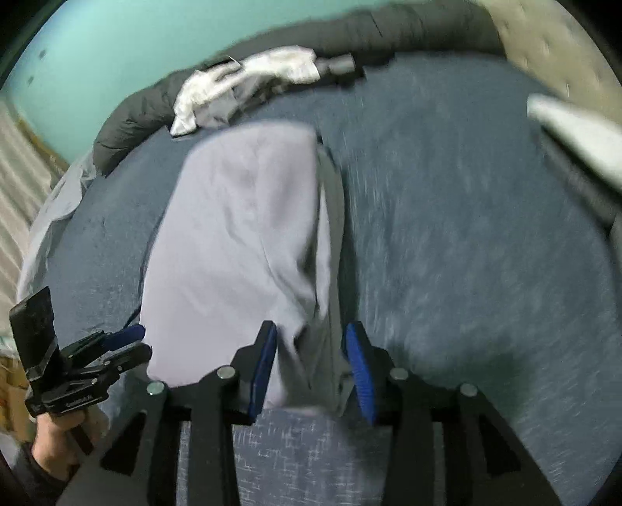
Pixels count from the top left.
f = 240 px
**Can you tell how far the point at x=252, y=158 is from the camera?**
The point at x=252, y=158 has a depth from the camera of 218 millimeters.

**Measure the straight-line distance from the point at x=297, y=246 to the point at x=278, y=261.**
The Euclidean distance from the point at x=297, y=246 to the point at x=278, y=261 measures 17 millimeters.

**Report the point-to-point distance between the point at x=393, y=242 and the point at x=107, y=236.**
Straight-line distance, the point at x=393, y=242 to the point at x=107, y=236: 567 millimeters.

